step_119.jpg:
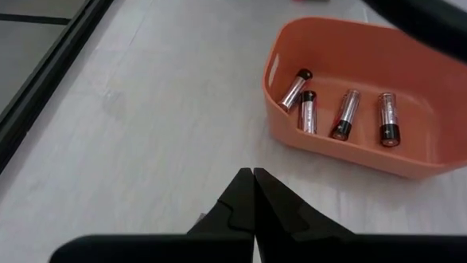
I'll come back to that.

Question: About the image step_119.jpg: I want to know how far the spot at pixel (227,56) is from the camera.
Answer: 11.1in

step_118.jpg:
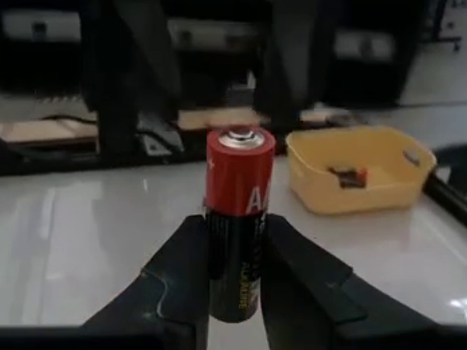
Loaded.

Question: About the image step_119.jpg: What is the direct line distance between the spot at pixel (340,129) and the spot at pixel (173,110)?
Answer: 5.9in

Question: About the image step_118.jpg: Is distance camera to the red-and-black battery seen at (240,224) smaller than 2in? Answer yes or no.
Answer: no

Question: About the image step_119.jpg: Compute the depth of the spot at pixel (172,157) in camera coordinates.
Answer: 8.6in

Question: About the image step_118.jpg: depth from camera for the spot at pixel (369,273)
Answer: 17.0in

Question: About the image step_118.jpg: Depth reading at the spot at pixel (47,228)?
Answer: 17.9in

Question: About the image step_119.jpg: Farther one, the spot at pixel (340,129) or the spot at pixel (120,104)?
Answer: the spot at pixel (120,104)

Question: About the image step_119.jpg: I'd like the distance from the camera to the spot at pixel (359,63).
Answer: 9.1in

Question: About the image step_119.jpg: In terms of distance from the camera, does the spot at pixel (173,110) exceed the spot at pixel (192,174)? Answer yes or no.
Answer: yes

